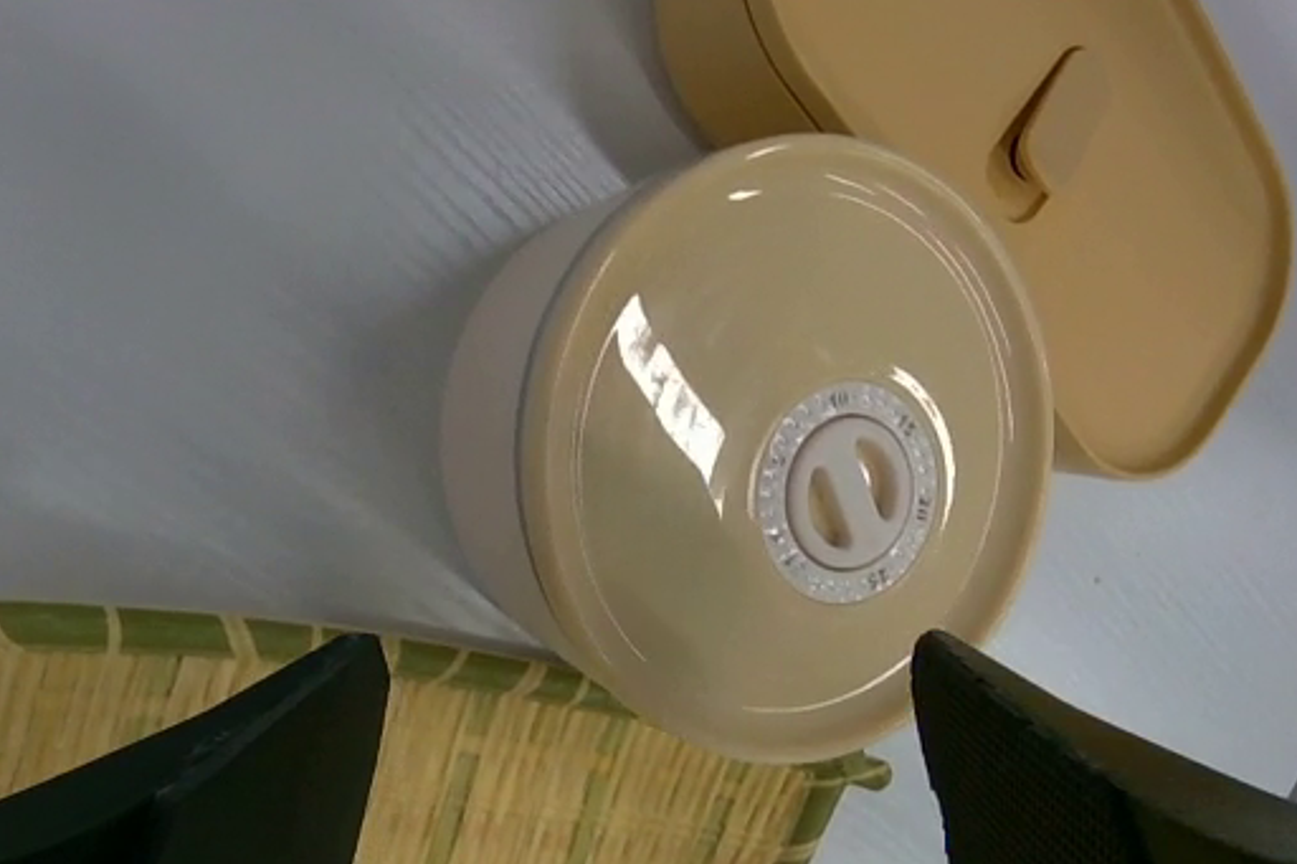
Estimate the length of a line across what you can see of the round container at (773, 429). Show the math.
Real size: about 11.4 cm
Edges: (581, 667), (943, 185)
Size in pixels = sqrt((943 - 581)^2 + (667 - 185)^2) = 603 px
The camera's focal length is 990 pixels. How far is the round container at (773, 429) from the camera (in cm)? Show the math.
Depth = focal length * real size / size in pixels = 990 * 11.4 / 603 = 18.7 cm
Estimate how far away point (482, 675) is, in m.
0.224
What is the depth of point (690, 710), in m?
0.178
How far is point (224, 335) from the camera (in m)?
0.199
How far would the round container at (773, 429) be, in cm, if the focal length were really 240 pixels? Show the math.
Depth = focal length * real size / size in pixels = 240 * 11.4 / 603 = 4.5 cm
